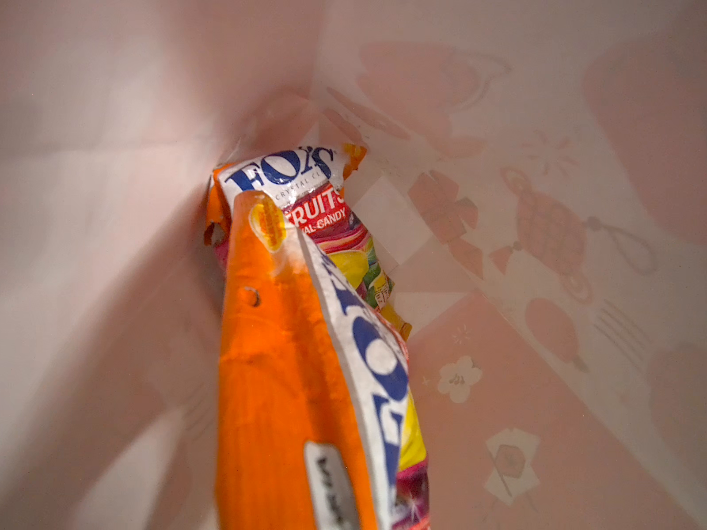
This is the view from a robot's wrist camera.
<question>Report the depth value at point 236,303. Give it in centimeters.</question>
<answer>7.5 cm</answer>
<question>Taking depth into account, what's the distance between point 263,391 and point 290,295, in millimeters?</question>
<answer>27 mm</answer>
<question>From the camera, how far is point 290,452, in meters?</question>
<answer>0.057 m</answer>
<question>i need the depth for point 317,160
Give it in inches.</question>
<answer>6.8 in</answer>
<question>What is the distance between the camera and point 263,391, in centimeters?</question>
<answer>6.3 cm</answer>
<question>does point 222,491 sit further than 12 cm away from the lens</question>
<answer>no</answer>
